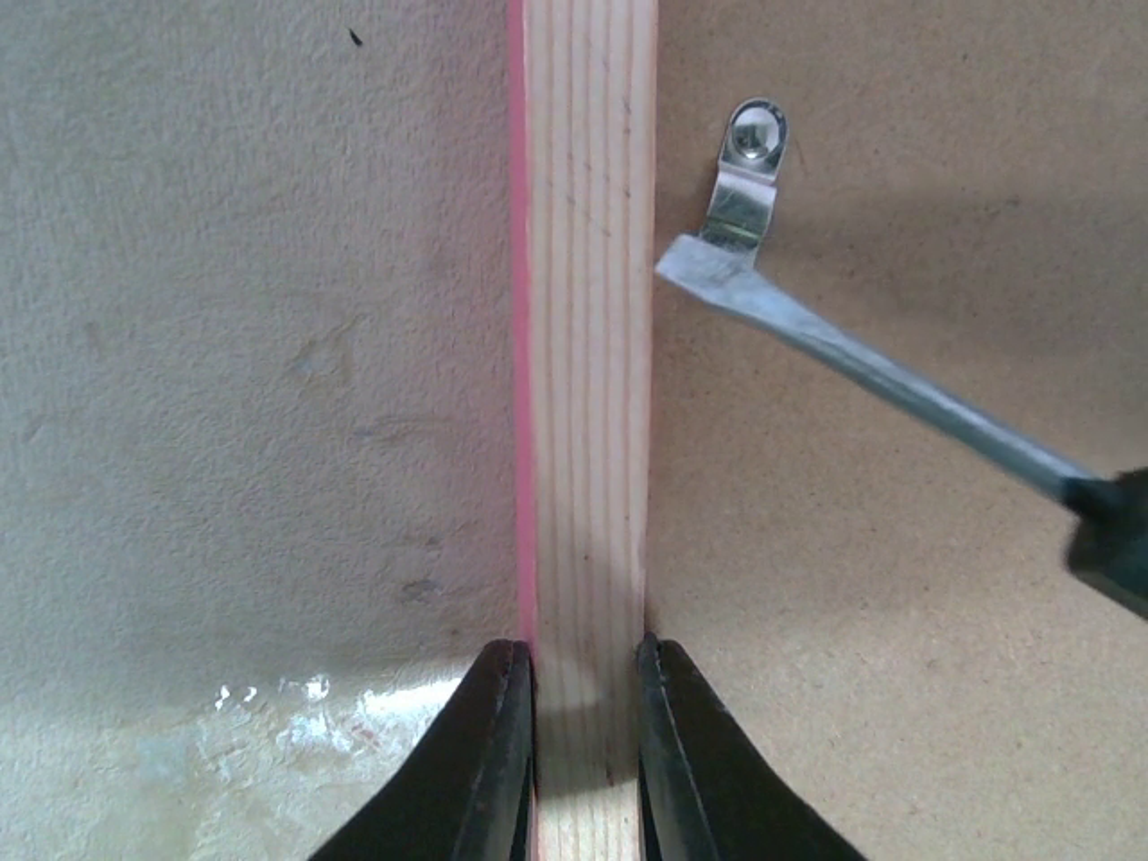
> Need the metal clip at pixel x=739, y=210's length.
18 millimetres
